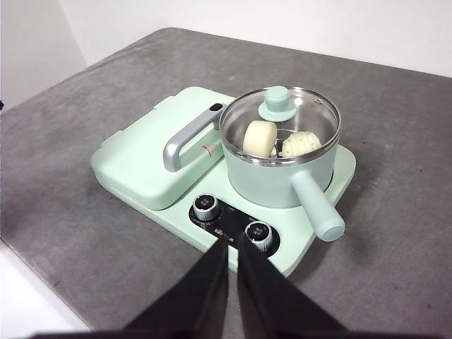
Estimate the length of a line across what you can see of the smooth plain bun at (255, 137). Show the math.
Actual span ~ 4.3 cm
Edges: (244, 135), (274, 141)
Span in the image = sqrt((274 - 244)**2 + (141 - 135)**2) = 31 px
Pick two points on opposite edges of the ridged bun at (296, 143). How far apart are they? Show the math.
Actual span ~ 4.9 cm
Edges: (282, 148), (318, 137)
Span in the image = sqrt((318 - 282)**2 + (148 - 137)**2) = 38 px
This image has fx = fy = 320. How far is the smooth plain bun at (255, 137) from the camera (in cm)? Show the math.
Depth = focal length * actual span / span in the image = 320 * 4.3 / 31 = 44.4 cm
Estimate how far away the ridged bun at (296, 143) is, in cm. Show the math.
Depth = focal length * actual span / span in the image = 320 * 4.9 / 38 = 41.3 cm
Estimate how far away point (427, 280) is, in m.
0.390
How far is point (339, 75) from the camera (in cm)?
75.2
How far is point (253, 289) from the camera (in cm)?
8.5
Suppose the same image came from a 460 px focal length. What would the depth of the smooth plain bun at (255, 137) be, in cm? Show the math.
Depth = focal length * actual span / span in the image = 460 * 4.3 / 31 = 63.8 cm
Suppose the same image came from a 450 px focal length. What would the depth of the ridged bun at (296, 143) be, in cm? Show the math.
Depth = focal length * actual span / span in the image = 450 * 4.9 / 38 = 58.0 cm
